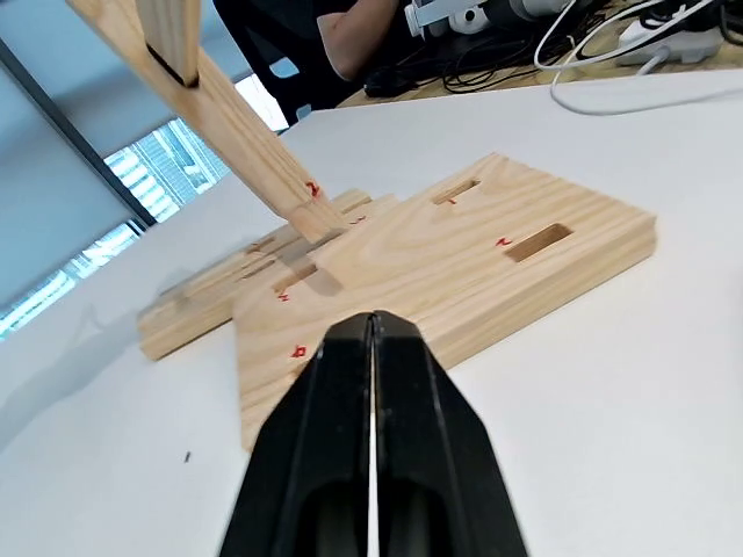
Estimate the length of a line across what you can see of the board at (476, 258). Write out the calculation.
Real size: about 24.6 cm
Endpoints: (238, 355), (619, 201)
Apparent size = sqrt((619 - 238)^2 + (355 - 201)^2) = 411 px
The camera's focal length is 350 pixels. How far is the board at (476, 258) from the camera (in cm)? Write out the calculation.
Depth = focal length * real size / apparent size = 350 * 24.6 / 411 = 20.9 cm
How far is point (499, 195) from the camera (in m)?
0.233
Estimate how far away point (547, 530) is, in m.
0.129
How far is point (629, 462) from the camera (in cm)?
13.3
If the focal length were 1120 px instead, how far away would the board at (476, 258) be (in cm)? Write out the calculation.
Depth = focal length * real size / apparent size = 1120 * 24.6 / 411 = 67.0 cm
